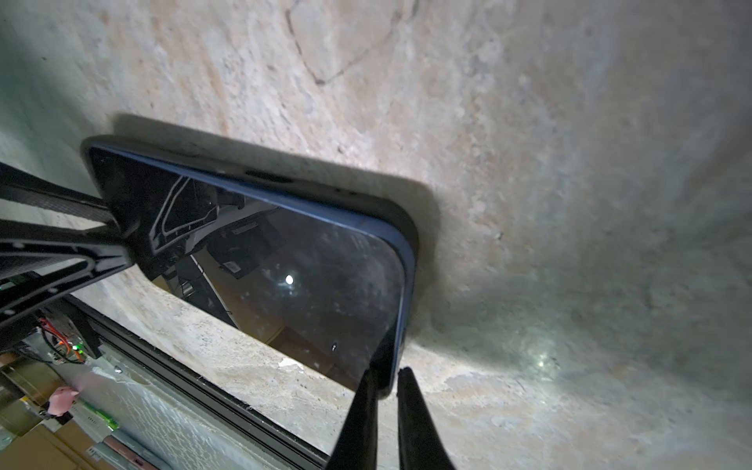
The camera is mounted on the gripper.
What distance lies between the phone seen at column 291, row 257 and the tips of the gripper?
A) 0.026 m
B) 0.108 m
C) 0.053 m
C)
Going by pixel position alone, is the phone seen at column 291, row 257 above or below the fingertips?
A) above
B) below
A)
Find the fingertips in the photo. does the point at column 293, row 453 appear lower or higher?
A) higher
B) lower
B)
